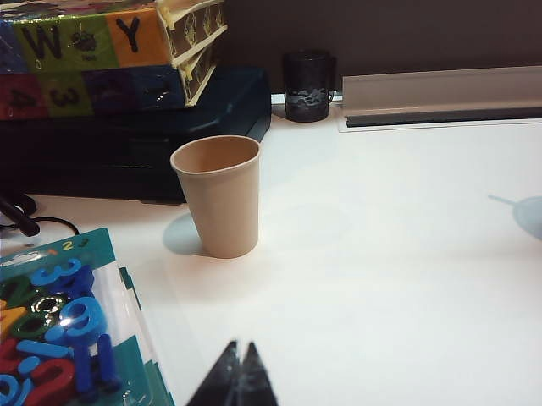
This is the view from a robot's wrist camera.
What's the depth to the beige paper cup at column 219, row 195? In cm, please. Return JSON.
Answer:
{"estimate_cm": 30.6}
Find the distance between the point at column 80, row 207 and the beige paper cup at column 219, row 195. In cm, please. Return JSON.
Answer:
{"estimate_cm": 23.0}
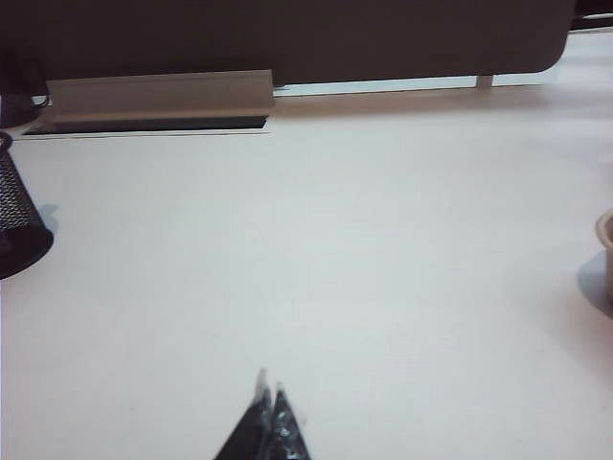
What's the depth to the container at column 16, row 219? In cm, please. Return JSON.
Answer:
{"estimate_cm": 36.6}
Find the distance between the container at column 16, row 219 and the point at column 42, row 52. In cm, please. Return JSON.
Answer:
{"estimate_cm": 46.6}
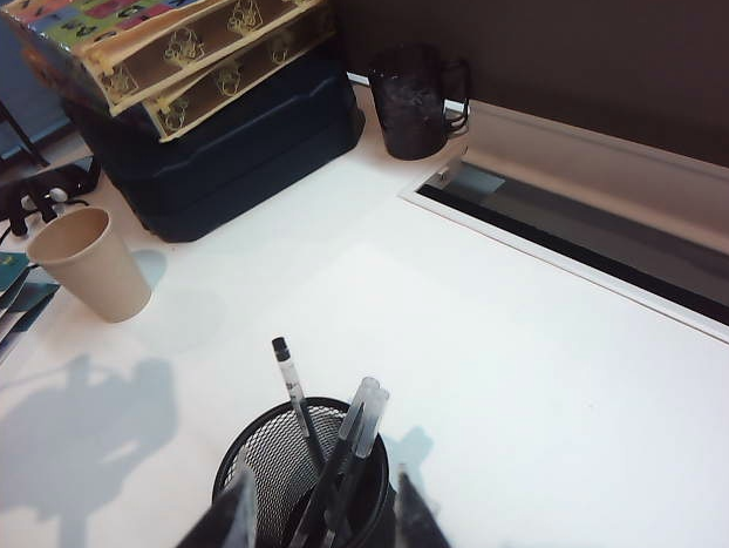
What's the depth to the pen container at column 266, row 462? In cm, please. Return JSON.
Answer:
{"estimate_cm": 30.3}
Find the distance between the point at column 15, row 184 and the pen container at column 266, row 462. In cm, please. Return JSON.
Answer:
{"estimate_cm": 56.6}
